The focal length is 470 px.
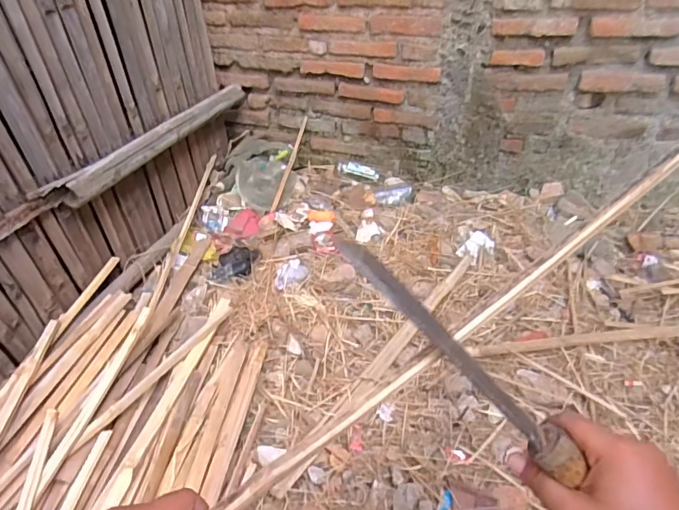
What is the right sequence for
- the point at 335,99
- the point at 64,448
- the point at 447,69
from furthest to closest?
1. the point at 335,99
2. the point at 447,69
3. the point at 64,448

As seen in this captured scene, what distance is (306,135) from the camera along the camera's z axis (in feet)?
5.393

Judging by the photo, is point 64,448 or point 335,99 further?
point 335,99

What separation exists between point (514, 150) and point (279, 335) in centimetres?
93.0

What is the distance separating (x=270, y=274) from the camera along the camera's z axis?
1240mm

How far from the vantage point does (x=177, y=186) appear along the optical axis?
140.8cm

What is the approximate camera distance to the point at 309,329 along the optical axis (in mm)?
1088

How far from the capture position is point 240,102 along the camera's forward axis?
163.3cm

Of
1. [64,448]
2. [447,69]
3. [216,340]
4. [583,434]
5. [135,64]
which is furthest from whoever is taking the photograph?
[447,69]

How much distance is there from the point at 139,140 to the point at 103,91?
139mm

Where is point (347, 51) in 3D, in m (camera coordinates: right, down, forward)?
(0.025, -0.623, 1.436)

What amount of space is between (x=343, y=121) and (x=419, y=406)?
0.994m

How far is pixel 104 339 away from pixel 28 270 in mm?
208

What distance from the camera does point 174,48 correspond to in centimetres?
129.4

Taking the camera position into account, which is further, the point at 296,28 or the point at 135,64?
the point at 296,28

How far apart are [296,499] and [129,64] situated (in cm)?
105.0

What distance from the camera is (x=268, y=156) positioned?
1.658 metres

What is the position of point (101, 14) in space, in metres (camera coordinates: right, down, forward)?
(-0.535, -0.539, 1.051)

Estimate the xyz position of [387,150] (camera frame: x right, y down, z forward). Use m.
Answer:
(0.159, -0.348, 1.561)

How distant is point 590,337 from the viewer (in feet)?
3.292

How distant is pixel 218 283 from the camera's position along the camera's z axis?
122.5 centimetres

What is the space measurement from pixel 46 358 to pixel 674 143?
1.680m

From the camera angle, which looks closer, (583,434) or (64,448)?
(583,434)
